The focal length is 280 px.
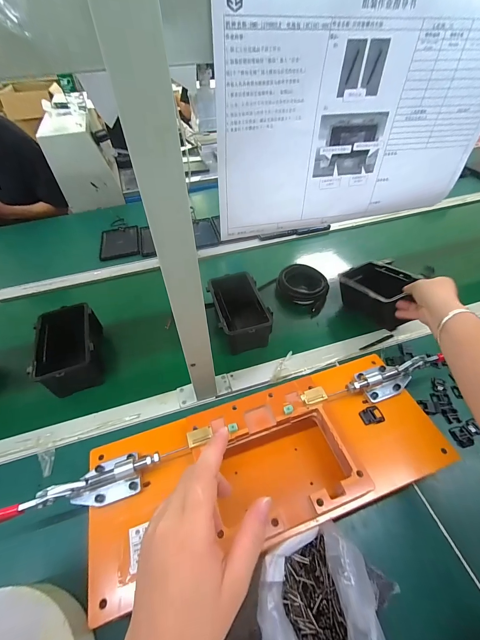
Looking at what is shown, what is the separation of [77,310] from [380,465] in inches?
23.62

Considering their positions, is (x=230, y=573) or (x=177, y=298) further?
(x=177, y=298)

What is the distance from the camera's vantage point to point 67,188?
1.021 meters

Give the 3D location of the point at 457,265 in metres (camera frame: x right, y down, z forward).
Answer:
(0.718, -0.181, 0.921)

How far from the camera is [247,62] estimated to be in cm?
22.1

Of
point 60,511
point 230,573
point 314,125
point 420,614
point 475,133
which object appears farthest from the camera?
point 60,511

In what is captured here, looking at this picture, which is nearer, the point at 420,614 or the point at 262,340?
the point at 420,614

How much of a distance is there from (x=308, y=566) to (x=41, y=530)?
0.387 m

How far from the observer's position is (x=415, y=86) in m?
0.265

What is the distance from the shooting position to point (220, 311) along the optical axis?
1.867ft

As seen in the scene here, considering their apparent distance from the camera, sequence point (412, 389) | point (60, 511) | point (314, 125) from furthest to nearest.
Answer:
1. point (412, 389)
2. point (60, 511)
3. point (314, 125)

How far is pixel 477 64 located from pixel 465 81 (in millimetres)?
13

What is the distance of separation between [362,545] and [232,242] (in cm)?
74.2

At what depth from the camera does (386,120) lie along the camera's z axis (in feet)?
0.920

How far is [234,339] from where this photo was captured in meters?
0.564

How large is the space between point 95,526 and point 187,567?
0.716 ft

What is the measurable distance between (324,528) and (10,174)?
158.8 centimetres

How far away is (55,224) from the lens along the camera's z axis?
3.377ft

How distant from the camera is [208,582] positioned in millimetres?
181

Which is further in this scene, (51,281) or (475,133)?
(51,281)

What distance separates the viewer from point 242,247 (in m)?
0.849

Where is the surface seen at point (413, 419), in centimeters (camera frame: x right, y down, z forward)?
(25.1, 14.4, 40.3)

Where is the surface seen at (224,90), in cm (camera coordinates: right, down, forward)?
(-1.3, -18.9, 22.9)
